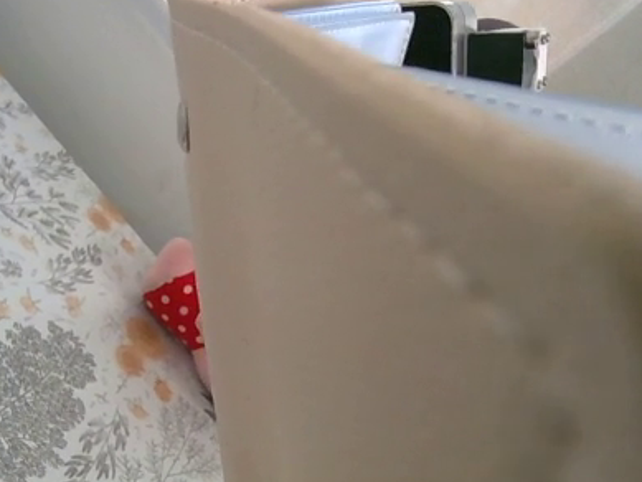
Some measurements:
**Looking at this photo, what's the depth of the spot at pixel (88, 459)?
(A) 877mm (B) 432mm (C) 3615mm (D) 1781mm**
B

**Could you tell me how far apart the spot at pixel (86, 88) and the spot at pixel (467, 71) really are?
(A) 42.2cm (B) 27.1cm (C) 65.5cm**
C

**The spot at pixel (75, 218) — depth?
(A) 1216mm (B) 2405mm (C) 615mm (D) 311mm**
C

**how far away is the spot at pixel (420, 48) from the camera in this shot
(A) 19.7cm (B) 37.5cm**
A

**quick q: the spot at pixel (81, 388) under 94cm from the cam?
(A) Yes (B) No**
A

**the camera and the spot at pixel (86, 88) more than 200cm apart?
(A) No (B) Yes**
A

